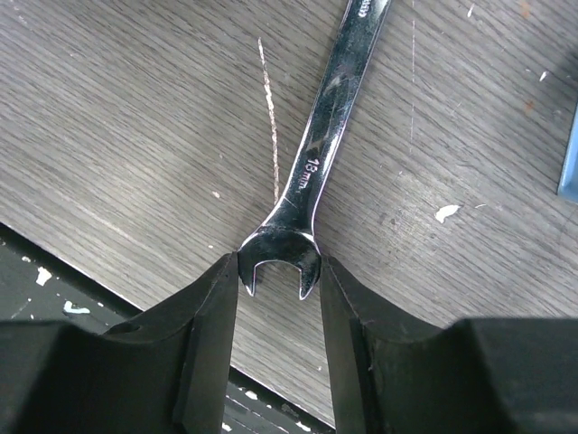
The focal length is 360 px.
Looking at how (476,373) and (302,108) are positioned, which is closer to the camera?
(476,373)

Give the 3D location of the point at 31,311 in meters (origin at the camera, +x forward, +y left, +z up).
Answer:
(0.170, 0.123, -0.044)

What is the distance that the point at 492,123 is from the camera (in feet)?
0.427

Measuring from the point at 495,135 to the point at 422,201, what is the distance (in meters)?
0.035

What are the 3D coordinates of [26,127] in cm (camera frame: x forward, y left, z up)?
(14.6, 10.7, 3.9)

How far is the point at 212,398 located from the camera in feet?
0.301

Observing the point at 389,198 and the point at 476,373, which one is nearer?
the point at 476,373

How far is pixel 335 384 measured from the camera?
101 millimetres

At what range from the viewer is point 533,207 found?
0.450 feet

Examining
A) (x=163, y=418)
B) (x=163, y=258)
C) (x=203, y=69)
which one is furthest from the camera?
(x=163, y=258)

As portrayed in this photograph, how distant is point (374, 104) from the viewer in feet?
0.432

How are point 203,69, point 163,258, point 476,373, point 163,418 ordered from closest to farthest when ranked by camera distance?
1. point 476,373
2. point 163,418
3. point 203,69
4. point 163,258

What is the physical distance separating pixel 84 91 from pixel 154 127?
3.1 cm

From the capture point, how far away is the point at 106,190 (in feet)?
0.493

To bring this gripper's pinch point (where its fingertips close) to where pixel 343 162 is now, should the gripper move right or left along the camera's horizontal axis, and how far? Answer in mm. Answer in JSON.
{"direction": "right", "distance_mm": 25}

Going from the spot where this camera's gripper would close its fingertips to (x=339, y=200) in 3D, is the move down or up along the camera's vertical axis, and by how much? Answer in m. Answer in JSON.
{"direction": "up", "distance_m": 0.026}

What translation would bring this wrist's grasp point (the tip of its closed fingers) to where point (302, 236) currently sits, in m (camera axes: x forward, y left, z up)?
(-0.005, -0.010, 0.012)

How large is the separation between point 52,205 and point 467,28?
17.9cm

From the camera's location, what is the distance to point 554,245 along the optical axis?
0.140 m

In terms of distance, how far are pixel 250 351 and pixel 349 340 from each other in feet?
0.332

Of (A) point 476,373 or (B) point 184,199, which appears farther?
(B) point 184,199

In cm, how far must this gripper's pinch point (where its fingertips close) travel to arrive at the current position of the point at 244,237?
1.8

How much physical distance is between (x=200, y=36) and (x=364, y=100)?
6.5 cm

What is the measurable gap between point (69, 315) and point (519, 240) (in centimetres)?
20.3

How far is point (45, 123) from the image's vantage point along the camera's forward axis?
0.474 feet

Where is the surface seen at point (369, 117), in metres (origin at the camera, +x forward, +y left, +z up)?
(0.133, -0.032, 0.039)

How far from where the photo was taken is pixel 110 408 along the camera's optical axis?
0.151 feet
